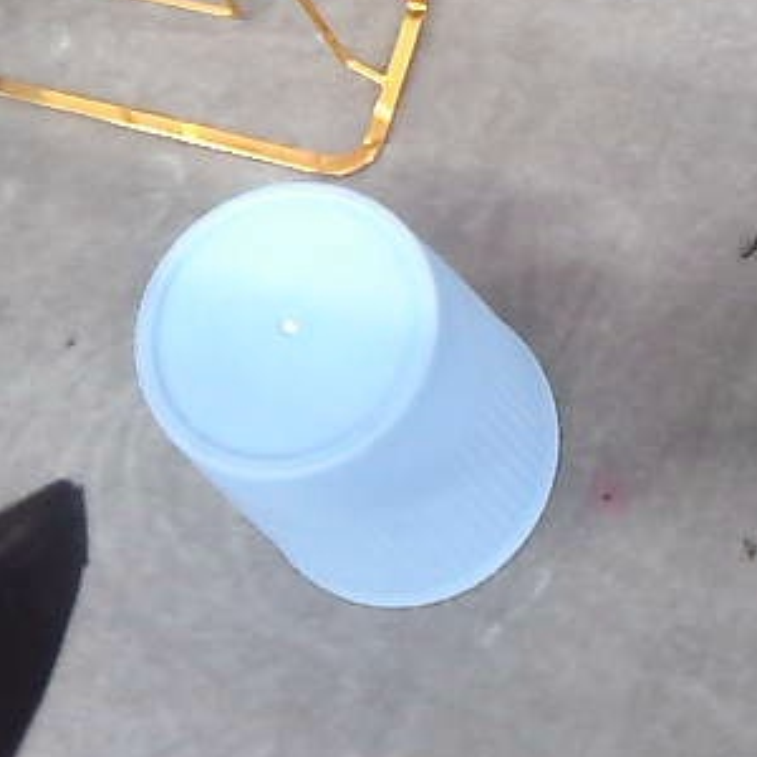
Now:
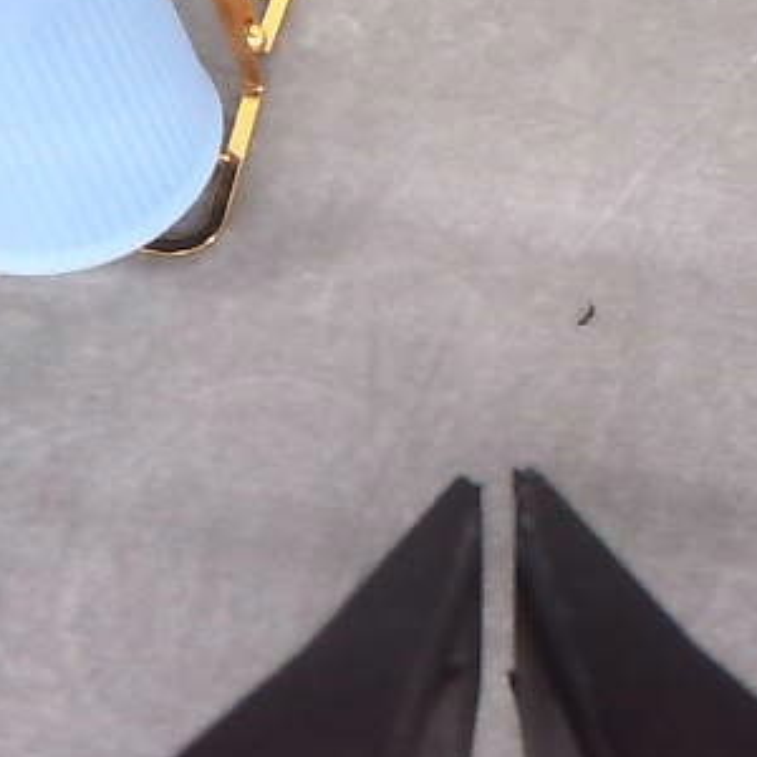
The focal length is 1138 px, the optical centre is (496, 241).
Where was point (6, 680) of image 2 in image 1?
[179, 563]
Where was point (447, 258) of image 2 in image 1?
[609, 181]
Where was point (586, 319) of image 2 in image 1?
[751, 251]
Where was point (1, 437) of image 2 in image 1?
hidden
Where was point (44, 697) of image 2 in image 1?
[211, 582]
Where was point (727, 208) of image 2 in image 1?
out of view
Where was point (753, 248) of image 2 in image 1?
out of view
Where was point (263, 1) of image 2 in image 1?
out of view
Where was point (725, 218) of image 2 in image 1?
out of view
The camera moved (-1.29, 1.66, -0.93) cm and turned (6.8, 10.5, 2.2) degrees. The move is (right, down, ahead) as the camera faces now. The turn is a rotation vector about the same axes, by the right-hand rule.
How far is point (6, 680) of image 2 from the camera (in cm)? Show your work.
In image 1: (179, 563)
Lens distortion: small
Without the rotation = (179, 563) rotated by (-6.8, -10.5, -2.2) degrees = (-64, 763)
Parallax in y = 763 - 680 = 83 px
Pixels from centre = 763 - 241 = 522 px
Depth = (focal length · move down - pixels from centre · move ahead) / parallax = (1138 · 1.66 - 522 · (-0.93)) / 83 = (1889.08 - (-485.46)) / 83 = 2374.54 / 83 = 28.6 cm
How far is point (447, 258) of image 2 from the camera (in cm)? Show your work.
In image 1: (609, 181)
Lens distortion: small
Without the rotation = (609, 181) rotated by (-6.8, -10.5, -2.2) degrees = (400, 316)
Parallax in y = 316 - 258 = 58 px
Pixels from centre = 316 - 241 = 75 px
Depth = (focal length · move down - pixels from centre · move ahead) / parallax = (1138 · 1.66 - 75 · (-0.93)) / 58 = (1889.08 - (-69.75)) / 58 = 1958.83 / 58 = 33.8 cm
